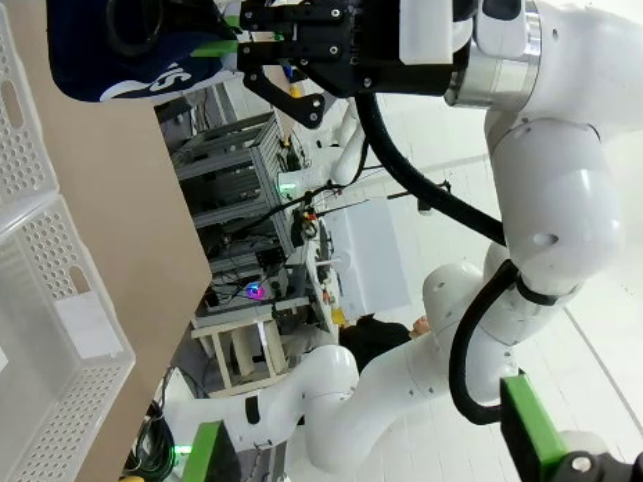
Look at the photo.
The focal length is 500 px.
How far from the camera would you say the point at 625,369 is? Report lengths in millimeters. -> Roughly 3131 millimeters
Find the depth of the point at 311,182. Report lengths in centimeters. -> Roughly 267 centimeters
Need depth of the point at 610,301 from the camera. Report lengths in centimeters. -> Roughly 384 centimeters
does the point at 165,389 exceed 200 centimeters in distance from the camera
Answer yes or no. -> No
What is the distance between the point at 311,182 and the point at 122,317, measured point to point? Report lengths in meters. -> Roughly 2.06 meters
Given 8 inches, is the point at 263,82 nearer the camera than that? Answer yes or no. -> No
